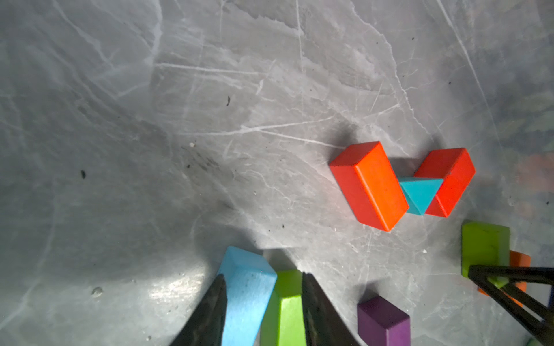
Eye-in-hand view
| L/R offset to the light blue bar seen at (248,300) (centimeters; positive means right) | -1.2 |
